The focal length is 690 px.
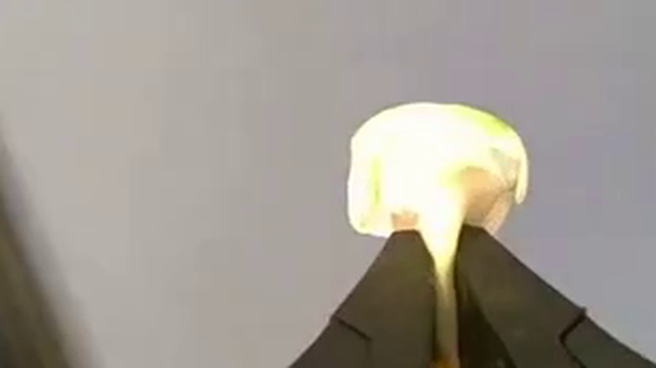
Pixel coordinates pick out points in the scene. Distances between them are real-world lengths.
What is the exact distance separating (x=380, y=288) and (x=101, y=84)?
0.145 m

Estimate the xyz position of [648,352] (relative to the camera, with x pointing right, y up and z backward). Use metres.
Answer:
(0.073, -0.038, -0.155)

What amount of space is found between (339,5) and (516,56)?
0.044m

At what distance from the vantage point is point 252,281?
0.197 metres

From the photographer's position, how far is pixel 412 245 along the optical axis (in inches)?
3.71

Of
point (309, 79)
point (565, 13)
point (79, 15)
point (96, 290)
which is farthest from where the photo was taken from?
point (96, 290)

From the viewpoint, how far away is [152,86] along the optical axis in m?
0.193

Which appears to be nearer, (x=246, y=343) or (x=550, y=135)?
(x=550, y=135)

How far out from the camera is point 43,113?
0.212 m

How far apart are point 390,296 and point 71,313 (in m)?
0.179

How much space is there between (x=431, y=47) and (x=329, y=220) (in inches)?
2.07

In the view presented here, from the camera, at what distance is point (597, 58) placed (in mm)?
143

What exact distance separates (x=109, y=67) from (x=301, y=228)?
72mm

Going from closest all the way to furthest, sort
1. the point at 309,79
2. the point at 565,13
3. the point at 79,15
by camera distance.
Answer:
the point at 565,13
the point at 309,79
the point at 79,15

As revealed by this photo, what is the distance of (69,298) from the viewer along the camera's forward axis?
9.02 inches

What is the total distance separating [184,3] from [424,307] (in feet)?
0.430

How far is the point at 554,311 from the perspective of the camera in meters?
0.074

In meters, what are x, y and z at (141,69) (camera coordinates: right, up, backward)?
(-0.051, 0.032, -0.193)

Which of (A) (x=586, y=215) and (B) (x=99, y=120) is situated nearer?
(A) (x=586, y=215)

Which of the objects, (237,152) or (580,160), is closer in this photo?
(580,160)

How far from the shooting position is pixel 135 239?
0.211 meters

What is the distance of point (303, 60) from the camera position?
6.75 inches

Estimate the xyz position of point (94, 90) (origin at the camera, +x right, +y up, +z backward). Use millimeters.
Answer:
(-67, 27, -202)
